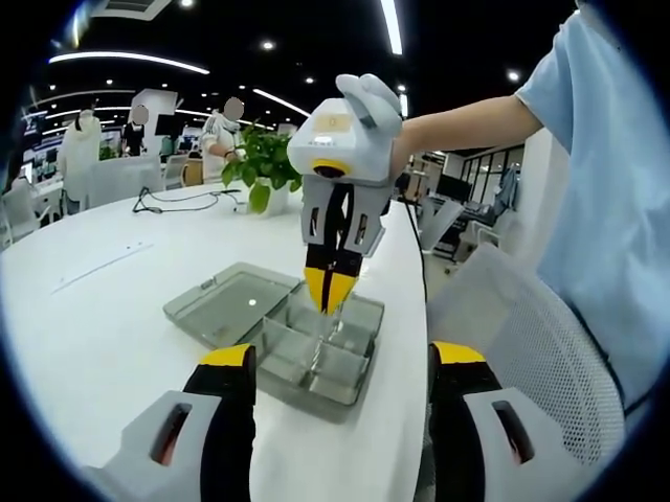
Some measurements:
Operator: Give me the direct distance from the spot at pixel (512, 186) to the spot at pixel (184, 155). I need it in millimetres. Tell me briefly.
Robot: Close to 4235 millimeters.
Operator: Give me the direct distance from the spot at pixel (478, 106) to the spot at pixel (363, 210). I need it in millimetres. Tell me briefly.
Robot: Close to 218 millimeters.
Operator: Give me the direct distance from the spot at pixel (466, 354) to the spot at pixel (284, 107). I need it in millimetres. Tell me briefly.
Robot: Close to 6083 millimeters.
